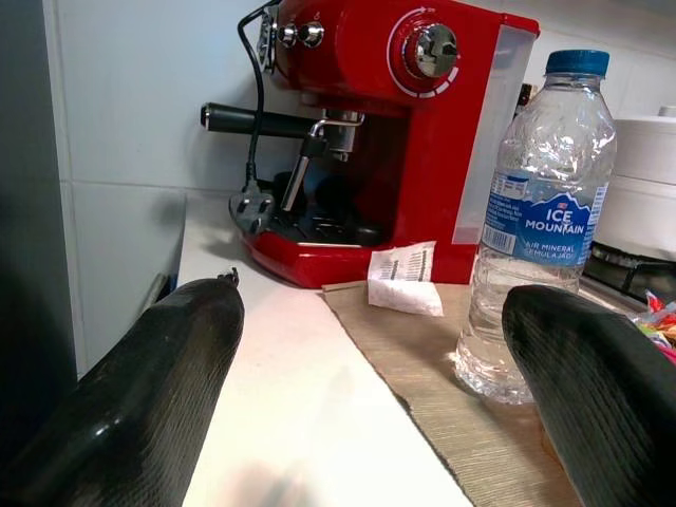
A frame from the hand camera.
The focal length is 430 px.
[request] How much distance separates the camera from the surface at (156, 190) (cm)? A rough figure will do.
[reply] Approximately 55 cm.
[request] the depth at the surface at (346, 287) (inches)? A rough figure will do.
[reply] It's about 16 in away.
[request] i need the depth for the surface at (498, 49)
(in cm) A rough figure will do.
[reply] It's 39 cm away.
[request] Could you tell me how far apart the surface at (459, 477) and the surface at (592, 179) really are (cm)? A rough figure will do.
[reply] roughly 17 cm
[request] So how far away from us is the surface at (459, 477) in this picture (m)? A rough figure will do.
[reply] That's 0.21 m.
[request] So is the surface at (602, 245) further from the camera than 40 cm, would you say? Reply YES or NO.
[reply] YES.
